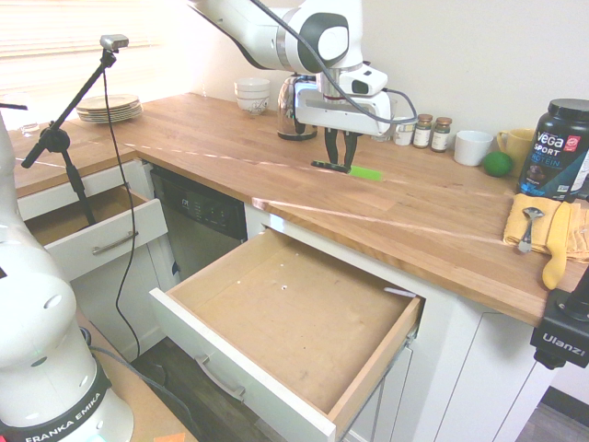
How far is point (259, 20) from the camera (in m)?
0.582
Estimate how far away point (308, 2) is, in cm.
54.9
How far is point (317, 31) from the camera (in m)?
0.529
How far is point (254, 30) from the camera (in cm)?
58.6
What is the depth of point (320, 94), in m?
0.698
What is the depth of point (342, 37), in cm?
56.4
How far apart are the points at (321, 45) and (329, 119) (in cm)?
18.9
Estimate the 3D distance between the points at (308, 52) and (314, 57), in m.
0.011
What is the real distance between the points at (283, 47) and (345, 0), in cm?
12.6
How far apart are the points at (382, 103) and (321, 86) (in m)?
0.116
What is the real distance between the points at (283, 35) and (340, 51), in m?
0.094
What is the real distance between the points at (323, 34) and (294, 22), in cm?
4.7
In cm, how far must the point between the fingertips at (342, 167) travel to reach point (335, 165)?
1.8
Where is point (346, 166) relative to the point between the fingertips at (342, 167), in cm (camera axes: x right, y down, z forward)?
0.5, 0.1, -2.0
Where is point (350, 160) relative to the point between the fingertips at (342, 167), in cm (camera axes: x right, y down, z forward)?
1.2, -1.0, -2.7
